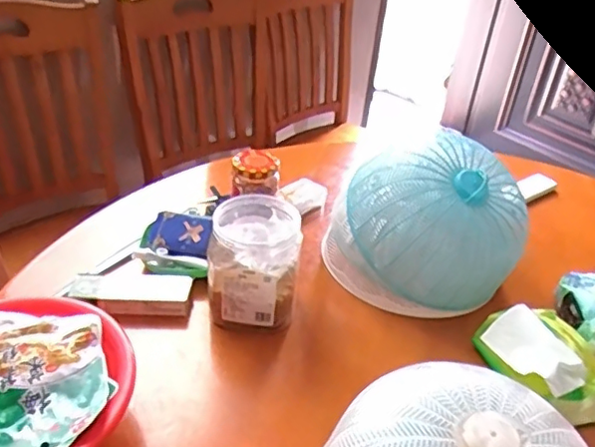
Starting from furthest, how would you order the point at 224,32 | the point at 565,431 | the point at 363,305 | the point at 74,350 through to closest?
1. the point at 224,32
2. the point at 363,305
3. the point at 74,350
4. the point at 565,431

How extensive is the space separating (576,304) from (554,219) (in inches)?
12.97

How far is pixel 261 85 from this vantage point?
169.9 cm

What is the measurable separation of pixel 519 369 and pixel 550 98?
2.21m

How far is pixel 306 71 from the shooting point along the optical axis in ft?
6.06

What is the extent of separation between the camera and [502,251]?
720 mm

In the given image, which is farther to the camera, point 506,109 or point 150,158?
point 506,109

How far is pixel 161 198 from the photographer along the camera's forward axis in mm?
1009

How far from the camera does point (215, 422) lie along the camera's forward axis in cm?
60.8

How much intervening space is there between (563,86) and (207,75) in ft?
5.35

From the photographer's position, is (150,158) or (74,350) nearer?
(74,350)

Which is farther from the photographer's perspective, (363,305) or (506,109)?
(506,109)

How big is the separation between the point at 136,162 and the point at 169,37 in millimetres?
398

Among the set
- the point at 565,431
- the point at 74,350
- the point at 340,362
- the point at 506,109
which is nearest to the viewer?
the point at 565,431

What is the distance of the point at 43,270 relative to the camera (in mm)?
1012

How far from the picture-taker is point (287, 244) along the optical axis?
67.3cm

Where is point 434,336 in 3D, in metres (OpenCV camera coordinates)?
(0.172, 0.143, 0.745)

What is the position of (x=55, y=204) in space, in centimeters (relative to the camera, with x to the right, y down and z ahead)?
(-59.0, -4.7, 143.6)

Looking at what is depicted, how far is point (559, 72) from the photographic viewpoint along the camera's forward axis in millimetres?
2471

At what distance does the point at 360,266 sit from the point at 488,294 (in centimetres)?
17.2

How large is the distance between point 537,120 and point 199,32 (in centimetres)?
171.0

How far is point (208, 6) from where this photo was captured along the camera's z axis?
5.020ft

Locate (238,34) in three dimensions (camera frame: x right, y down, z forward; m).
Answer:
(-0.157, -0.506, 1.580)
